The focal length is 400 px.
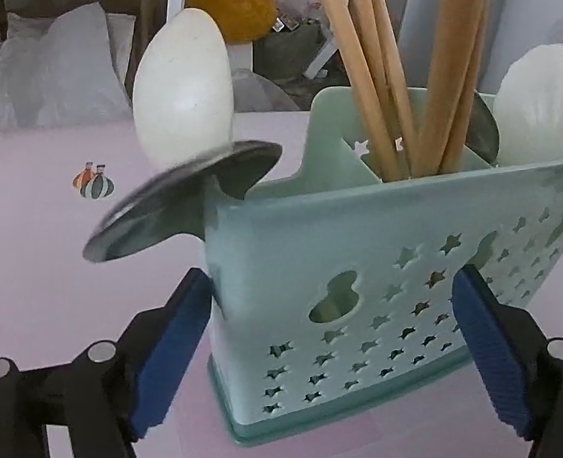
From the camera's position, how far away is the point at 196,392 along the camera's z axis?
188 mm

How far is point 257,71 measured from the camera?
5.680 feet

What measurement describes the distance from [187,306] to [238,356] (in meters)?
0.028

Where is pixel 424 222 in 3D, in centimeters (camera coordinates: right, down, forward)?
(3.8, -0.1, 10.2)

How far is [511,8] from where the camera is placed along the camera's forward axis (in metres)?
1.540

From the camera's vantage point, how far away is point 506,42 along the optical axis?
64.70 inches

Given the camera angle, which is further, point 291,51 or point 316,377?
point 291,51

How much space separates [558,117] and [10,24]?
1.549m

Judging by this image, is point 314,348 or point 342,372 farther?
point 342,372

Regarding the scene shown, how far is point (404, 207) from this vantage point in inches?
3.69

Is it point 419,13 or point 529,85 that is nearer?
point 529,85

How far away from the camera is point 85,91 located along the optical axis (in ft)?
3.925

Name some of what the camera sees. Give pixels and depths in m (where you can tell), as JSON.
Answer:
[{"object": "mint-green utensil caddy", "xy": [364, 253], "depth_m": 0.101}, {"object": "pink table", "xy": [11, 214], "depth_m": 0.263}, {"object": "metal spoon", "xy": [178, 208]}]

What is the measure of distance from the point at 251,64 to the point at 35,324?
157.0cm

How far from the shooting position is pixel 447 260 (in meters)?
0.121

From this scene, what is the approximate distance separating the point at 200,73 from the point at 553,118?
14.4 centimetres

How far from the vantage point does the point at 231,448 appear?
0.166 meters

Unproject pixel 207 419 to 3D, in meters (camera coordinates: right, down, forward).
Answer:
(-0.039, 0.094, 0.177)
